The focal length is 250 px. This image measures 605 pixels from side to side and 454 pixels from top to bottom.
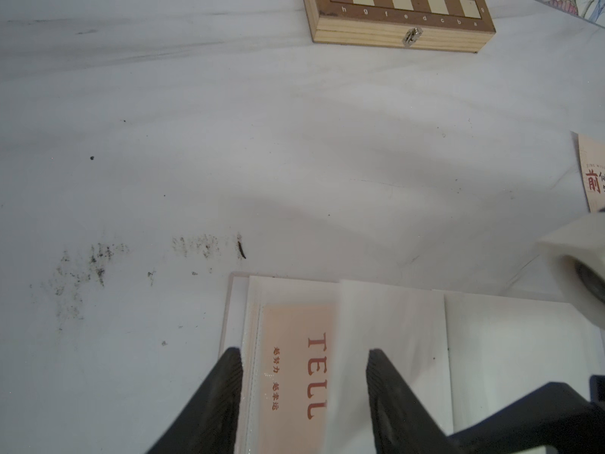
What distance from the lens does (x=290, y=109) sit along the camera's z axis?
0.250 meters

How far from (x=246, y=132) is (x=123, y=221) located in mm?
120

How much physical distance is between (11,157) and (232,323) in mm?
196

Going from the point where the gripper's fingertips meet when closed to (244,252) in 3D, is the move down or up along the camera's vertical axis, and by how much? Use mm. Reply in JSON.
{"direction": "up", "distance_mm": 29}

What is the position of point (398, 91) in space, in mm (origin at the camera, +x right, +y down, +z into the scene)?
(112, -147, 287)

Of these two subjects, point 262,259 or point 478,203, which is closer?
point 262,259

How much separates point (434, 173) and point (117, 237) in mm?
300

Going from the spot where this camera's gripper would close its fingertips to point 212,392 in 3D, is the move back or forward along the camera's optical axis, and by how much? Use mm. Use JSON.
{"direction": "back", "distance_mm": 22}

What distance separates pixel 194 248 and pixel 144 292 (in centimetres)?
4.4

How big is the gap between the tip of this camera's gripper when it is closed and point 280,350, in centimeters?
10.7

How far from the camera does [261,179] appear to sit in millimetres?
229

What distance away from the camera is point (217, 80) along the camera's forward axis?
240mm

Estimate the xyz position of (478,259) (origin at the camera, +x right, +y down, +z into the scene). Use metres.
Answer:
(0.186, 0.032, 0.262)

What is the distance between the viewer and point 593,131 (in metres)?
0.356

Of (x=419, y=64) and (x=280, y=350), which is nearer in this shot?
(x=280, y=350)

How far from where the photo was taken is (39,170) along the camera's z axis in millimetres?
195

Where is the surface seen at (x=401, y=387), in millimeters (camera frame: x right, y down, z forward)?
(29, 43, 74)

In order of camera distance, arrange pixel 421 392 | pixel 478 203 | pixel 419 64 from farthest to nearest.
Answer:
pixel 419 64 > pixel 478 203 > pixel 421 392

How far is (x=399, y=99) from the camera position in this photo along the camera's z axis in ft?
0.935

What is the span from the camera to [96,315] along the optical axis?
18.3 cm

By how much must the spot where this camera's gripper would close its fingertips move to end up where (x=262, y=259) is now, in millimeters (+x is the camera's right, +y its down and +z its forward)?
(-37, -23, 118)

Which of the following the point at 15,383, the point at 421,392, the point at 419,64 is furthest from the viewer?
the point at 419,64

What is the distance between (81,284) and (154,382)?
0.082 meters

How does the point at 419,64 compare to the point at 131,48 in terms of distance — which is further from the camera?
the point at 419,64

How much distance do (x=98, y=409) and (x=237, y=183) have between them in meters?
0.173

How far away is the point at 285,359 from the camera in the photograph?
19.4 cm

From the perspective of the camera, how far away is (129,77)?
223 millimetres
